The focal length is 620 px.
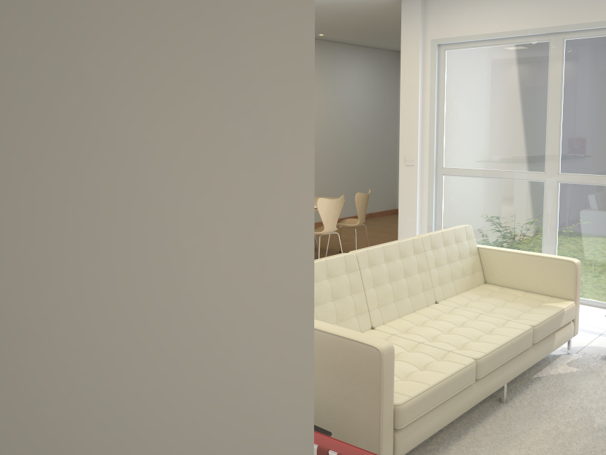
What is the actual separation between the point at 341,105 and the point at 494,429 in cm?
787

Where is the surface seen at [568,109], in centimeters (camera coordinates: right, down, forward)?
(259, -116, 595)

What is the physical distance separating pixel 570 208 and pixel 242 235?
6.43 m

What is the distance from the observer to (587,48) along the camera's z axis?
5758 millimetres

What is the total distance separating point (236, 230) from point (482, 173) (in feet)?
22.1

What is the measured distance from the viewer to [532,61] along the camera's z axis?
6.13m

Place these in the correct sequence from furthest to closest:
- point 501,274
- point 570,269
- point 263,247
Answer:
point 501,274
point 570,269
point 263,247

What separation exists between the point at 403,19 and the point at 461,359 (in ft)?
15.1

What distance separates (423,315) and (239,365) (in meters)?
4.18

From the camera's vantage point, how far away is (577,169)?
19.6ft

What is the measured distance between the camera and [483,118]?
656 cm

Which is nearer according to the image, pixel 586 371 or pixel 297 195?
pixel 297 195

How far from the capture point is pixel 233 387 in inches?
9.1

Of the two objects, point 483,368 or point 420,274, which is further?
point 420,274

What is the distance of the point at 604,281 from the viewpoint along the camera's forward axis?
596 cm

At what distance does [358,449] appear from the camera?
5.97 feet

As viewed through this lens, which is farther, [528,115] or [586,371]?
[528,115]

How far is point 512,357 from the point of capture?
12.6 ft

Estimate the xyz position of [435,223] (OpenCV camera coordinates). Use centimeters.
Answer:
(153, -5, 712)

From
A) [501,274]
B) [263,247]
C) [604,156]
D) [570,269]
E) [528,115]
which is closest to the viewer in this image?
[263,247]

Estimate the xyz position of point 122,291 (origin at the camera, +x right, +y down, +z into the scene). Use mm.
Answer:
(-56, 20, 192)

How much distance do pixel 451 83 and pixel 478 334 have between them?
3.67m

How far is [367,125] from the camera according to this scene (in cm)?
1136
